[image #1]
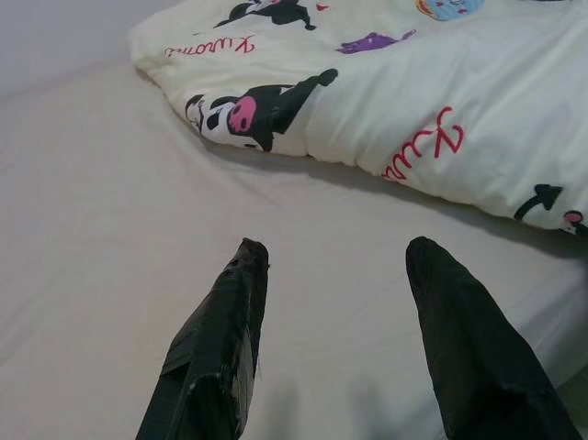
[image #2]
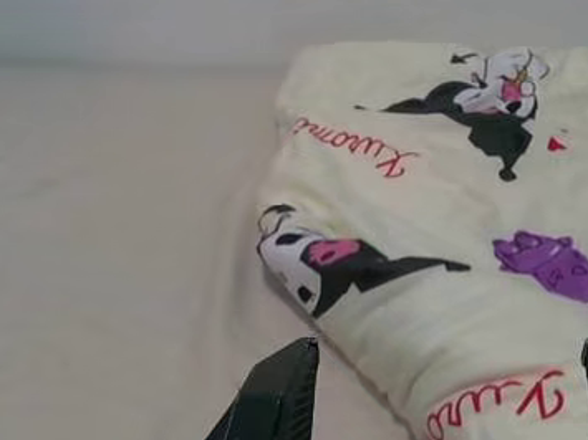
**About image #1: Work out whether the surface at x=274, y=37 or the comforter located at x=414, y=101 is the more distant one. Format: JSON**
{"value": "surface at x=274, y=37"}

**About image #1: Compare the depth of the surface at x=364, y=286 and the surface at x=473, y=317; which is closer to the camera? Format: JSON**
{"value": "surface at x=473, y=317"}

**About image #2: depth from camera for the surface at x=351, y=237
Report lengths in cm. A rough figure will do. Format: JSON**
{"value_cm": 57}

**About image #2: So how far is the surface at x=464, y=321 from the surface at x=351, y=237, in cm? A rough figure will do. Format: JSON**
{"value_cm": 16}

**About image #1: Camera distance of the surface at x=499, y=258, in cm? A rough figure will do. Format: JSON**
{"value_cm": 30}

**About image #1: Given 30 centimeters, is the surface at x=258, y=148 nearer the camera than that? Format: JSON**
{"value": false}

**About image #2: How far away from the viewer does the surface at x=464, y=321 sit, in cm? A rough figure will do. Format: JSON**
{"value_cm": 43}

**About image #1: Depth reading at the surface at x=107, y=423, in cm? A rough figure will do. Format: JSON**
{"value_cm": 27}

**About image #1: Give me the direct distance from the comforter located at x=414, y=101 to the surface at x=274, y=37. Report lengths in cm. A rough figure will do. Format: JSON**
{"value_cm": 33}

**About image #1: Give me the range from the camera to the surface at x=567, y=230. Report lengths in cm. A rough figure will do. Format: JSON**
{"value_cm": 29}

